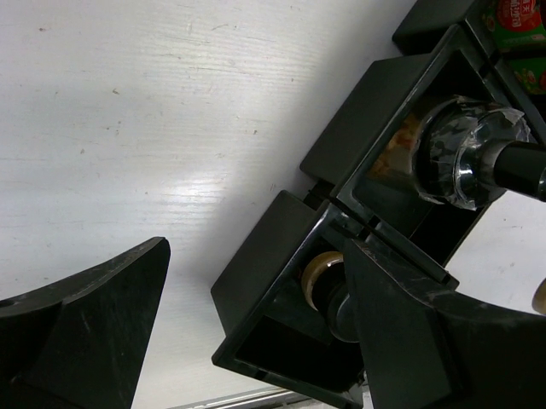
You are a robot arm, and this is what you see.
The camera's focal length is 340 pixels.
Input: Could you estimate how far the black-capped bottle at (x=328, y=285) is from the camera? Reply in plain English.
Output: From the lens, the black-capped bottle at (x=328, y=285) is about 186 millimeters away.
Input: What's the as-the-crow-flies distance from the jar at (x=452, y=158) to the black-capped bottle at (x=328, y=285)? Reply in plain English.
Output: distance from the jar at (x=452, y=158) to the black-capped bottle at (x=328, y=285) is roughly 93 millimeters
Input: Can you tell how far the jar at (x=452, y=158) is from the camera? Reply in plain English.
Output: The image puts the jar at (x=452, y=158) at a depth of 170 millimeters.
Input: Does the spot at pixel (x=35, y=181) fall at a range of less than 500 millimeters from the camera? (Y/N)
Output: Y
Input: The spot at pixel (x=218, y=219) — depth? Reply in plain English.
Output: The spot at pixel (x=218, y=219) has a depth from the camera of 254 millimeters.
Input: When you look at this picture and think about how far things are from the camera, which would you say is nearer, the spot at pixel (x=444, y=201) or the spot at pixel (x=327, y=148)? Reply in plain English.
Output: Comparing the spot at pixel (x=444, y=201) with the spot at pixel (x=327, y=148), the nearer to the camera is the spot at pixel (x=444, y=201).
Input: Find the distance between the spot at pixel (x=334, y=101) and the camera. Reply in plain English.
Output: In camera coordinates, the spot at pixel (x=334, y=101) has a depth of 256 millimeters.
